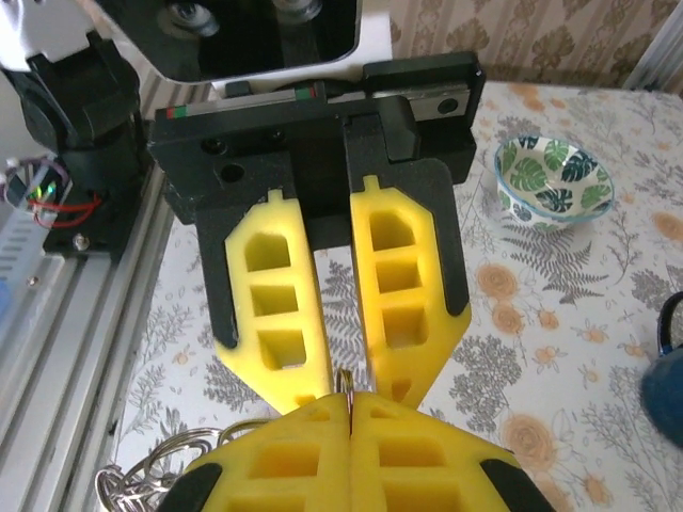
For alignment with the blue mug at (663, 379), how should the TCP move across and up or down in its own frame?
249 millimeters right, then 152 millimeters down

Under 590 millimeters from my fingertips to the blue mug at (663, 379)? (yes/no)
yes

